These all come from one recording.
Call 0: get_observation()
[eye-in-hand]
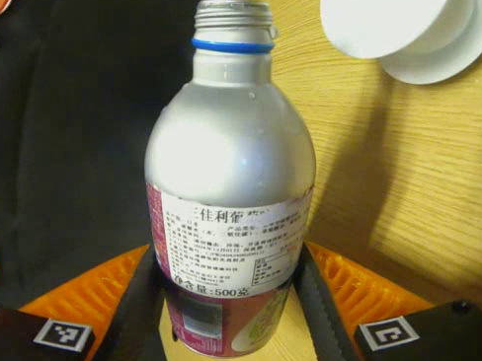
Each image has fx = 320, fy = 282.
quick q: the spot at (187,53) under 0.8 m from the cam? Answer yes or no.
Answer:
Yes.
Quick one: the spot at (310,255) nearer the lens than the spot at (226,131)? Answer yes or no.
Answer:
No.
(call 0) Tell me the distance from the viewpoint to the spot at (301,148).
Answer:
0.100 m.
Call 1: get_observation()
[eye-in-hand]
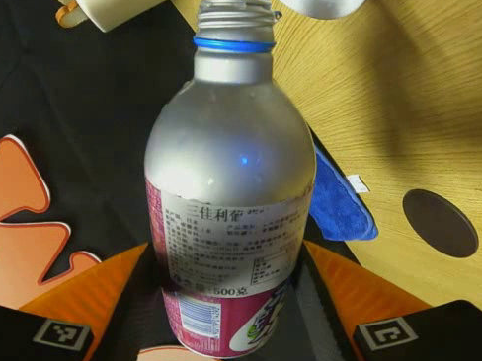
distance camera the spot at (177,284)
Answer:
0.119 m.
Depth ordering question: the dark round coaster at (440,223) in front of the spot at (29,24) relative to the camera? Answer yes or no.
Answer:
Yes.
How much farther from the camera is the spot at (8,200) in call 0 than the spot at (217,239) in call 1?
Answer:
0.362 m.
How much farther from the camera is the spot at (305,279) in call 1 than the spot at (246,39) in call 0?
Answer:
0.041 m.
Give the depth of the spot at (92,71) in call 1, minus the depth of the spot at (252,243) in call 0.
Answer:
0.350 m.
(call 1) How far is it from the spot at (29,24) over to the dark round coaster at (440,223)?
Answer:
0.636 m.
